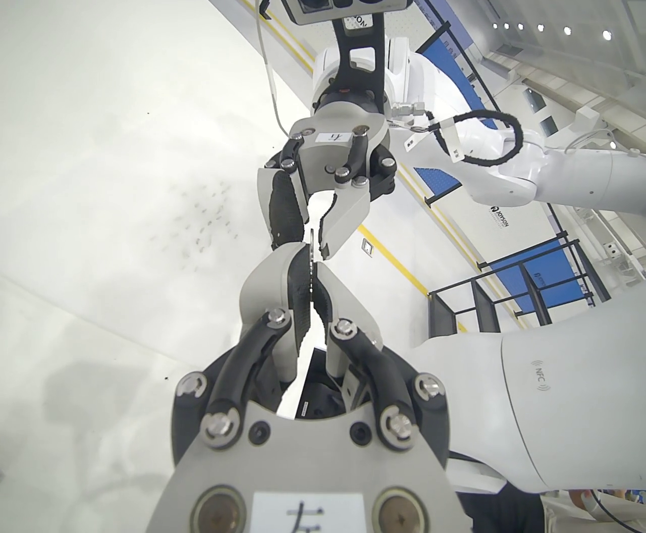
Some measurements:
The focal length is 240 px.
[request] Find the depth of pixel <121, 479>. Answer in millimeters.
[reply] ~157 mm
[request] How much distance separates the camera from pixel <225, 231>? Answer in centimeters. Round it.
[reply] ~29 cm
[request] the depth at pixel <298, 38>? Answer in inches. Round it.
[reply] ~96 in
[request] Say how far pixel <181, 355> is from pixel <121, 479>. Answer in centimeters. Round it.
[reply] ~9 cm
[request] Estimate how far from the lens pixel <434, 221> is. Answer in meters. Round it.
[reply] ~3.51 m
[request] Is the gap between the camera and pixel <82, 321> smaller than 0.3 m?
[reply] yep
